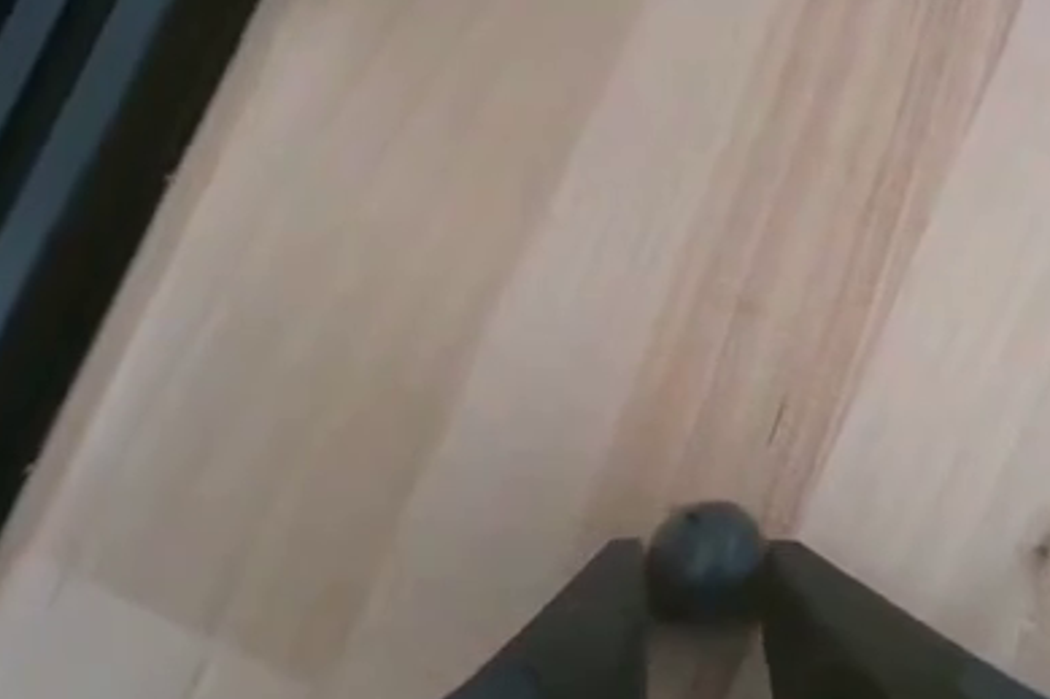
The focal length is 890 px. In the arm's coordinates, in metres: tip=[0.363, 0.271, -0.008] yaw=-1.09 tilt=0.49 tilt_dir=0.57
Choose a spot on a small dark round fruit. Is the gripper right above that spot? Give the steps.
Small dark round fruit: at (708, 560)
Where the gripper would land: (711, 612)
Gap right in the picture ≈ 0.000 m
Gap up in the picture ≈ 0.007 m
Picture right, in the arm's axes = (cos(yaw), sin(yaw)) = (cos(-1.09), sin(-1.09)) = (0.462, -0.887)
Picture up, in the arm's axes = (-sin(yaw), cos(yaw)) = (0.887, 0.462)
Move = gap right * picture right + gap up * picture up = 0.000 * (0.462, -0.887) + 0.007 * (0.887, 0.462) = (0.006, 0.003) m
New position = tip + move = (0.363, 0.271) + (0.006, 0.003) = (0.369, 0.274) m
Length of the move = sqrt(0.006^2 + 0.003^2) = 0.007 m
Lined up (within 0.02 m)? 0.007 < 0.02, so yes
